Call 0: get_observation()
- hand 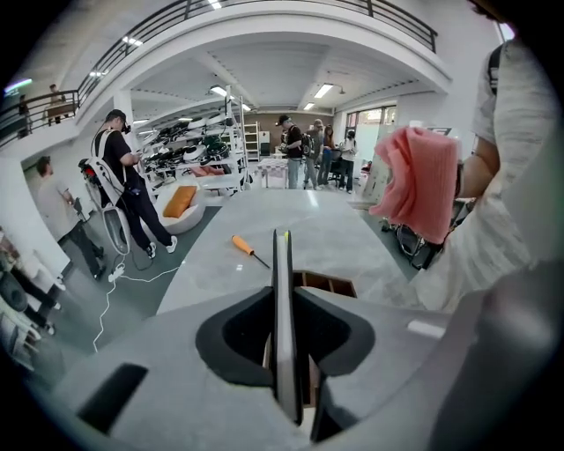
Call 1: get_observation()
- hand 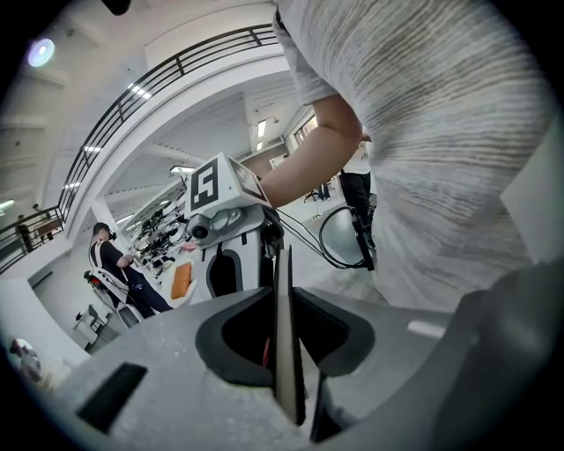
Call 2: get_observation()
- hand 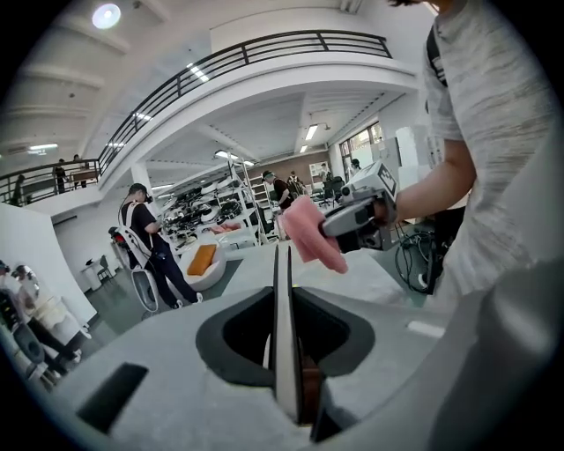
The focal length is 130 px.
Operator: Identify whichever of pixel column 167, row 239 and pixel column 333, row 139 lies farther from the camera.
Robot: pixel column 333, row 139
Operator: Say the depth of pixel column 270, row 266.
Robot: 65.5 centimetres
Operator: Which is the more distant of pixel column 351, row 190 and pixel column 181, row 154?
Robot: pixel column 181, row 154
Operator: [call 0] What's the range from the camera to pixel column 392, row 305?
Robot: 24.6 centimetres
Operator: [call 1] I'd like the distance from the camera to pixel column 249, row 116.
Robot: 262.7 centimetres
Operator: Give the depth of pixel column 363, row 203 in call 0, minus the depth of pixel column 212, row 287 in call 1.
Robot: 262.7 centimetres
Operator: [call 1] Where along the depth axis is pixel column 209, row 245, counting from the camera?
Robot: 14.6 centimetres
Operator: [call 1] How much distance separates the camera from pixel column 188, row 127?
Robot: 203.0 centimetres
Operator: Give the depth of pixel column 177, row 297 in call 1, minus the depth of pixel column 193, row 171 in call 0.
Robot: -108.1 centimetres
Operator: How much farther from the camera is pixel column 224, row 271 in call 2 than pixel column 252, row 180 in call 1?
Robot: 173.0 centimetres
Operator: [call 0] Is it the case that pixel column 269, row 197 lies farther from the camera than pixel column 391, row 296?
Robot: yes
